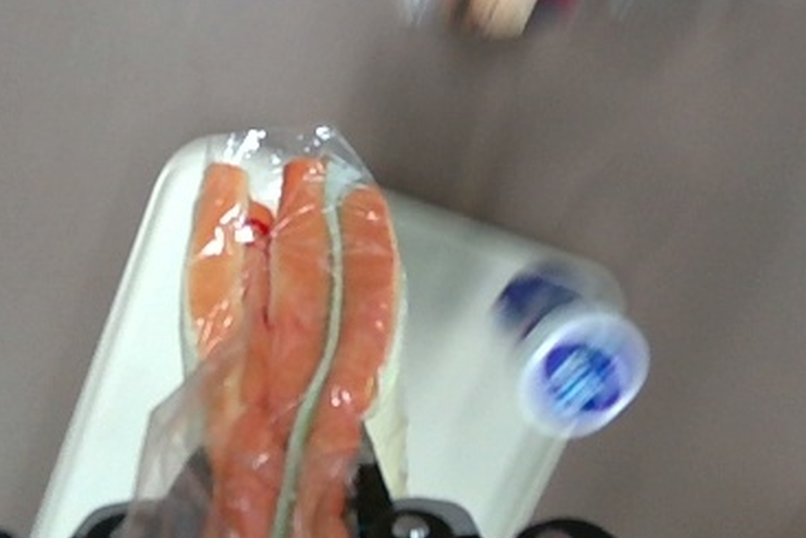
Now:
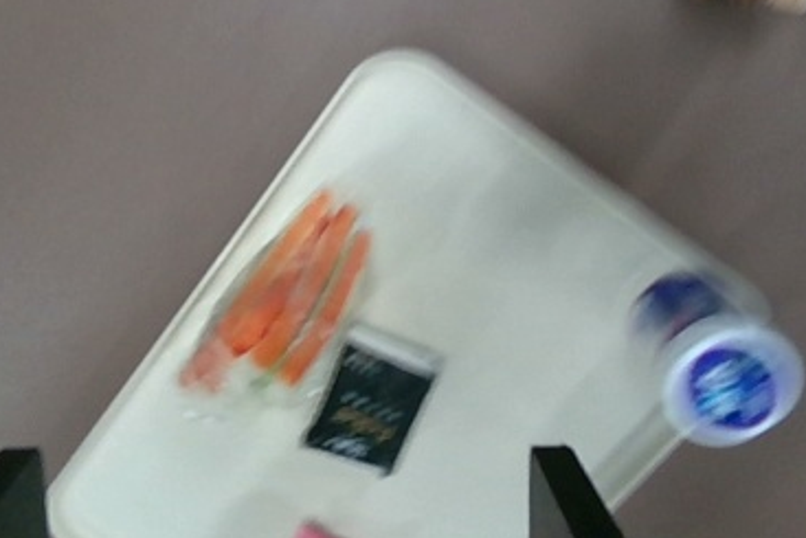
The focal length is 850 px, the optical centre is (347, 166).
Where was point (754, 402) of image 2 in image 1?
[609, 382]
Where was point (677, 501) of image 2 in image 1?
[590, 479]
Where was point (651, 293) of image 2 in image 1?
[504, 299]
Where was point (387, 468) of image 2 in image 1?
hidden
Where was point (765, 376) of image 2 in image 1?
[608, 359]
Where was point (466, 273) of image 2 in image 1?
hidden
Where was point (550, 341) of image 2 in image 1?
[426, 369]
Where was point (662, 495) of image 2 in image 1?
[574, 478]
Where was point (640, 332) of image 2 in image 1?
[497, 340]
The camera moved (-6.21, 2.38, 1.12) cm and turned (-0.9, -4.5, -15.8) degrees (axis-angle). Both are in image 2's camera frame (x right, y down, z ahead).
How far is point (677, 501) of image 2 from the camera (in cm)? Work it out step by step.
In image 1: (590, 479)
Lens distortion: small
Corrected for the turn = (590, 479) rotated by (0.9, 4.5, 15.8) degrees = (566, 535)
Shift in x = 566 - 677 = -111 px
Pixels from centre = 566 - 347 = 219 px
Depth = (focal length · move right - pixels from centre · move ahead) / shift = (850 · (-6.21) - 219 · 1.12) / (-111) = (-5278.5 - 245.28) / (-111) = -5523.78 / (-111) = 49.8 cm
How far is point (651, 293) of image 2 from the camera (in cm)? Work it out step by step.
In image 1: (504, 299)
Lens distortion: small
Corrected for the turn = (504, 299) rotated by (0.9, 4.5, 15.8) degrees = (532, 335)
Shift in x = 532 - 651 = -119 px
Pixels from centre = 532 - 347 = 185 px
Depth = (focal length · move right - pixels from centre · move ahead) / shift = (850 · (-6.21) - 185 · 1.12) / (-119) = (-5278.5 - 207.2) / (-119) = -5485.7 / (-119) = 46.1 cm
